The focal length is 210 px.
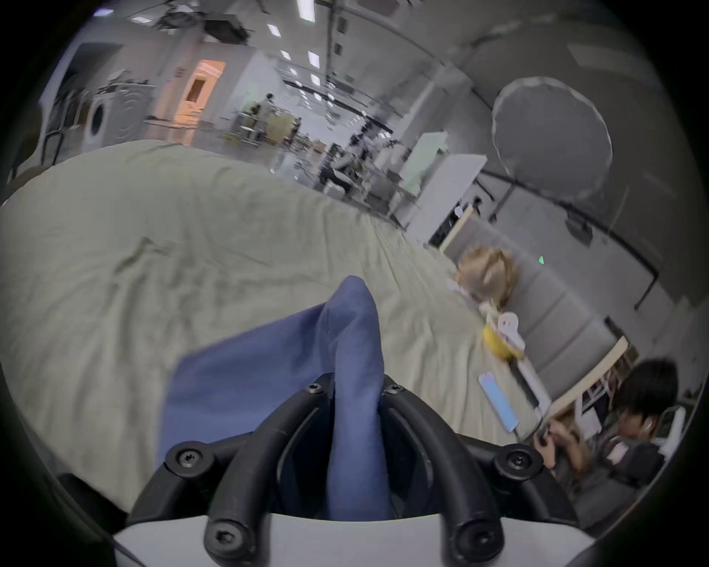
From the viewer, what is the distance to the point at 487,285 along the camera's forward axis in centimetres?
78.9

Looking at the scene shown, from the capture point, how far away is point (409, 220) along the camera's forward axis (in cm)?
370.4

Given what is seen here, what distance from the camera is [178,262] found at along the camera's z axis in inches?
9.12

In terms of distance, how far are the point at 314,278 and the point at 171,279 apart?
0.24 meters

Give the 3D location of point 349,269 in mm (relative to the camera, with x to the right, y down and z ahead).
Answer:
(-11, -34, 479)

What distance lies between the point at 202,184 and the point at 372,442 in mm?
667

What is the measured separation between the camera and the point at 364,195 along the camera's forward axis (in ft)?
13.93

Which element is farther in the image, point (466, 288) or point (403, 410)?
point (466, 288)

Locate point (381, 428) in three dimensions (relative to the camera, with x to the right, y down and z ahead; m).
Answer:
(0.012, 0.064, 0.079)

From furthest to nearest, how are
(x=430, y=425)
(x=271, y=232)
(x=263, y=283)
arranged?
(x=271, y=232)
(x=263, y=283)
(x=430, y=425)

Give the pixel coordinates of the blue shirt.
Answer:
(346, 346)

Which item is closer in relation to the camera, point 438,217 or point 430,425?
point 430,425

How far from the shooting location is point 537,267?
716 mm

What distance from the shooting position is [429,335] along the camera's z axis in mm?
432

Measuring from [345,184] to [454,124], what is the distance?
5.15 m

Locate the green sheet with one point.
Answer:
[154,249]

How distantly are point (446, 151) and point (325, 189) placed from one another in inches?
99.68

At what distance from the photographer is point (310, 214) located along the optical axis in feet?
2.09

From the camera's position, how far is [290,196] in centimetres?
69.9
